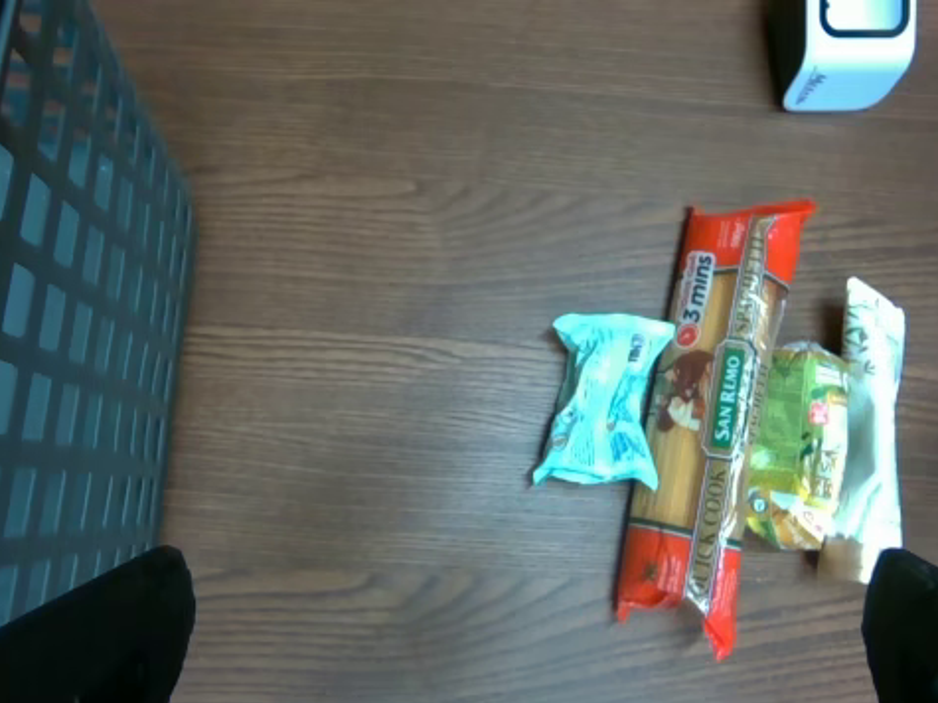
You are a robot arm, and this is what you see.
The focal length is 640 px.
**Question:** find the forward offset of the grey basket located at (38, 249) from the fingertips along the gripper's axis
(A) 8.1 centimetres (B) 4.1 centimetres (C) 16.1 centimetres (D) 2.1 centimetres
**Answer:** (C)

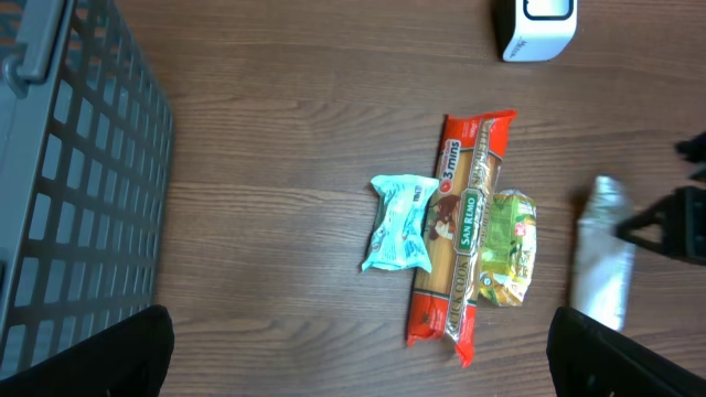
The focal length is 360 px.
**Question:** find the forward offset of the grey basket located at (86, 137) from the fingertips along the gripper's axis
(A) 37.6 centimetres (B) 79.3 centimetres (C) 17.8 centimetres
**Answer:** (C)

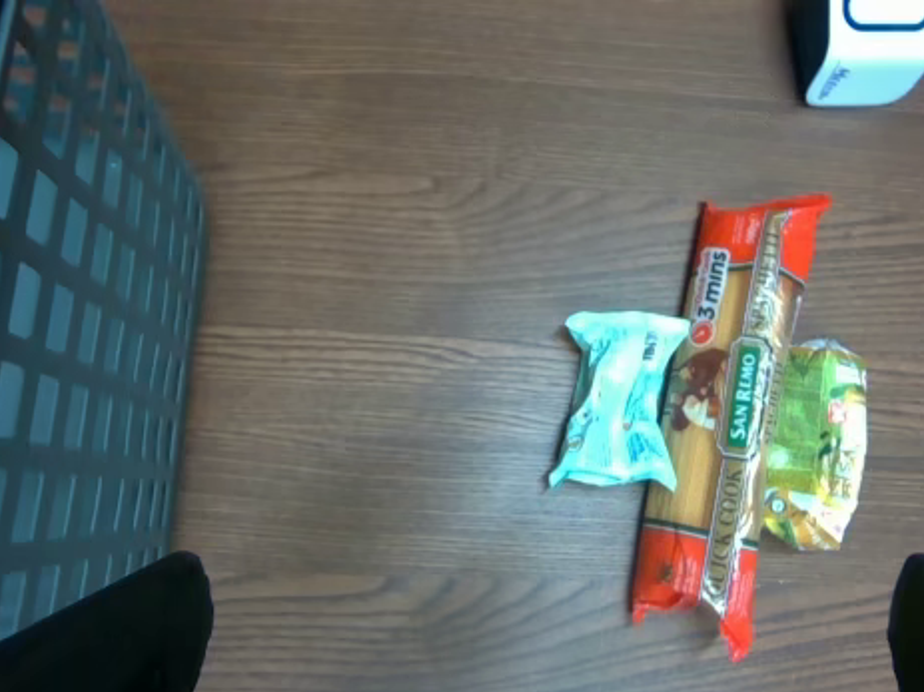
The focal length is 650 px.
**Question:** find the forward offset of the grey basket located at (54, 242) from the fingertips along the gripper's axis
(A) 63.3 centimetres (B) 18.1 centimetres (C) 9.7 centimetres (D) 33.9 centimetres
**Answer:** (B)

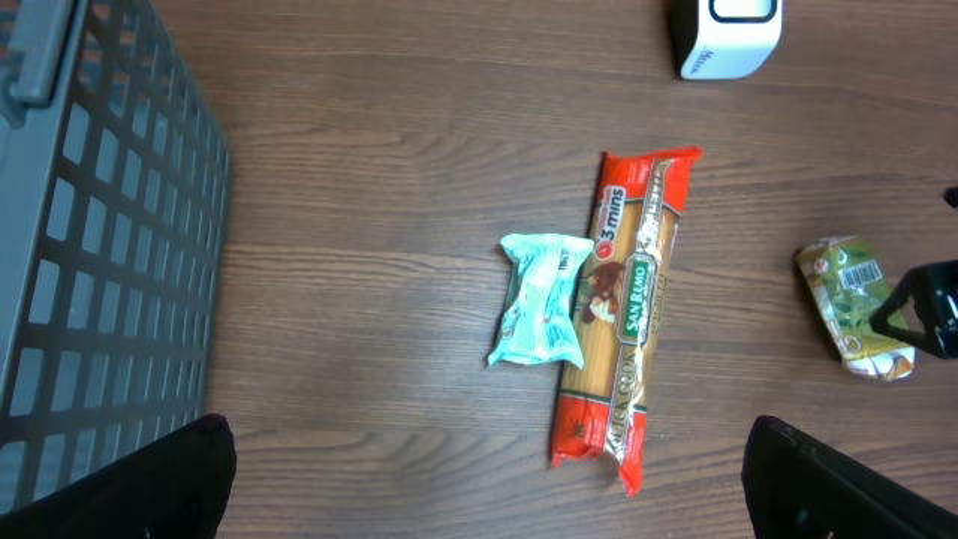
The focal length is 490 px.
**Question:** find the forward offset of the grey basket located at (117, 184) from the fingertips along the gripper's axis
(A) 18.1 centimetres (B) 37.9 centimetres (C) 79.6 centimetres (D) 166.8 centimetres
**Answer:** (A)

